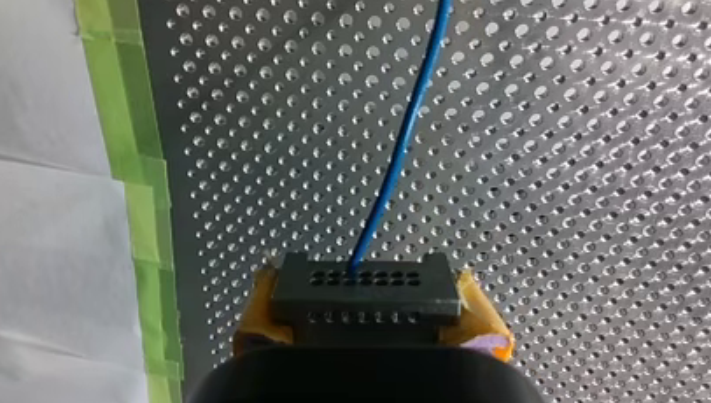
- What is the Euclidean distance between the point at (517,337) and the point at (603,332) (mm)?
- 72 mm.
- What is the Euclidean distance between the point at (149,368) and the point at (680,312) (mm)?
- 518 mm.
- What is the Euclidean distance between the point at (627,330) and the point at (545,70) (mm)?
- 241 mm.
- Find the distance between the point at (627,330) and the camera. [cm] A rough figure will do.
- 45 cm.
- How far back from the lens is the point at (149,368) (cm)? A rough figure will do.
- 57 cm.
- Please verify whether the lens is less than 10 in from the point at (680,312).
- No.
